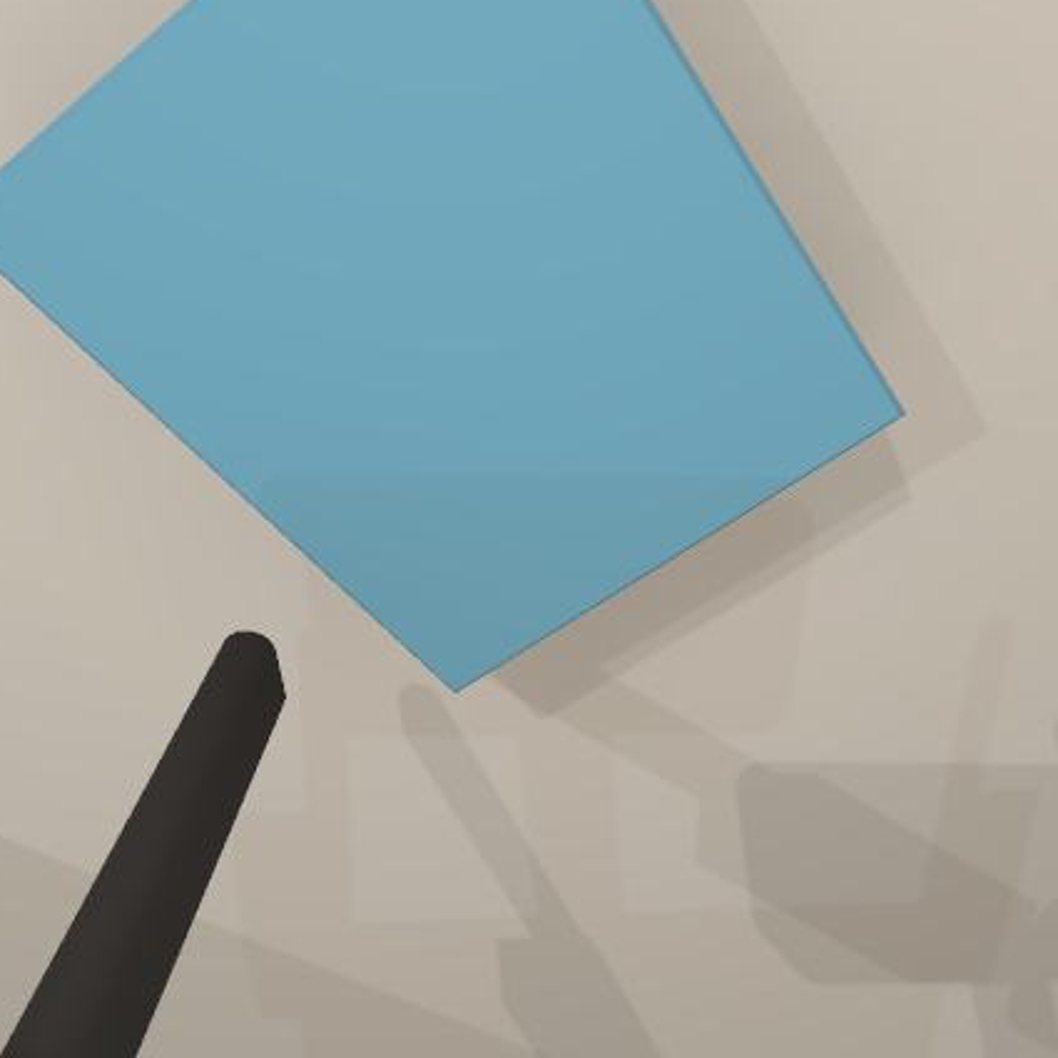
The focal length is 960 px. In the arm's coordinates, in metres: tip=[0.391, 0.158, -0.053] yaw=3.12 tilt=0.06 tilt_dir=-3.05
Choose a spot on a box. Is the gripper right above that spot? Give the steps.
Box: at (439, 260)
Going straight down, the gripper lands at: (665, 530)
Offset right in the image ≈ -0.027 m
Offset up in the image ≈ 0.048 m
Image right, in the arm's axes = (cos(yaw), sin(yaw)) = (cos(3.12), sin(3.12)) = (-1.000, 0.022)
Image up, in the arm's axes = (-sin(yaw), cos(yaw)) = (-0.022, -1.000)
Move = offset right · image right + offset up · image up = -0.027 · (-1.000, 0.022) + 0.048 · (-0.022, -1.000) = (0.026, -0.049) m
Target = tip + move = (0.391, 0.158) + (0.026, -0.049) = (0.417, 0.109) m
Distance to move = √(0.026² + (-0.049)²) = 0.055 m
Lined up (within 0.02 m)? 0.055 ≥ 0.02, so no
